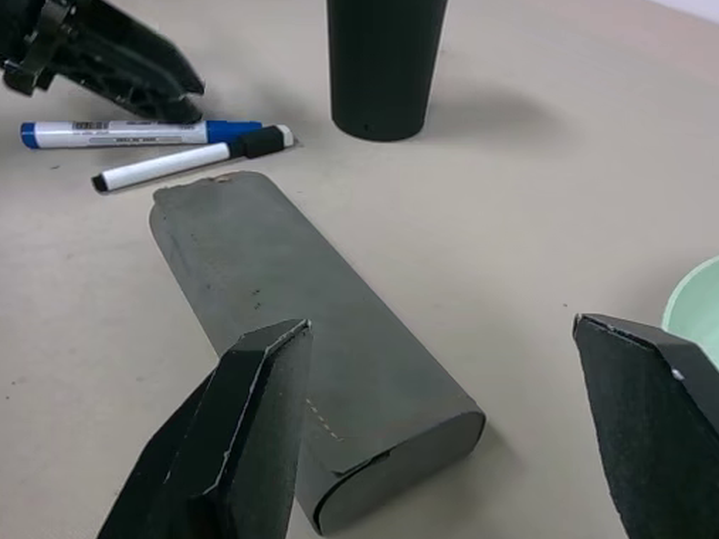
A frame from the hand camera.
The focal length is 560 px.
Prompt: Quick one: depth of the point at (438, 403) (metres)? Return JSON.
Response: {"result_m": 0.157}

Prompt: Quick one: depth of the point at (623, 468) (metres)? Return JSON.
Response: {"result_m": 0.081}

Prompt: Quick one: depth of the point at (38, 239) (metres)? Return JSON.
Response: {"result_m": 0.246}

Prompt: Quick one: depth of the point at (173, 243) (metres)? Return JSON.
Response: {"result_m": 0.218}

Prompt: Quick one: depth of the point at (119, 99) (metres)? Return JSON.
Response: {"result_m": 0.293}

